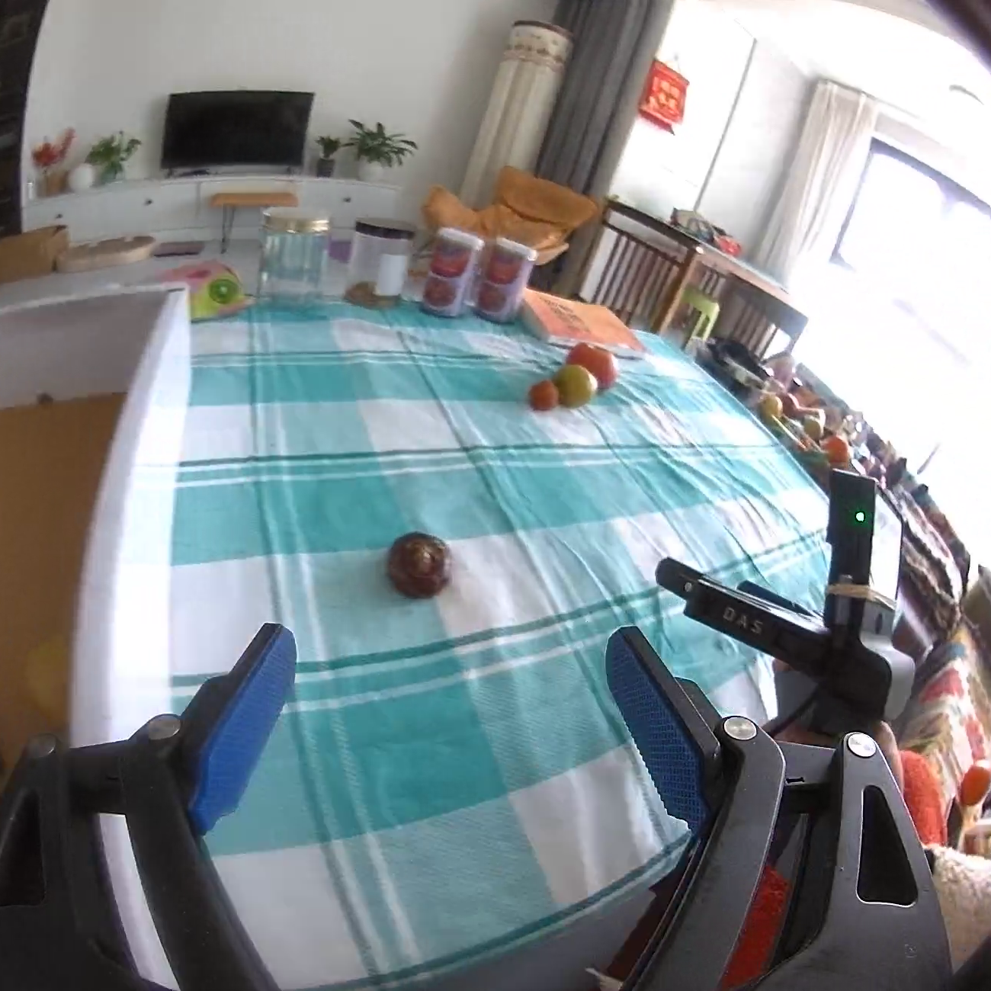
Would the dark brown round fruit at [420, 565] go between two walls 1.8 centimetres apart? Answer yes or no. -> no
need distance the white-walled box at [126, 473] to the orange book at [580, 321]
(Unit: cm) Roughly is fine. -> About 69 centimetres.
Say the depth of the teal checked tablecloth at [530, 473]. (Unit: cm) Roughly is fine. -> 41 centimetres from the camera.
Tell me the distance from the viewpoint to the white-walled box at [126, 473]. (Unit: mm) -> Around 175 millimetres.
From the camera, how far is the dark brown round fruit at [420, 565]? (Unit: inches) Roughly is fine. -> Around 11 inches.
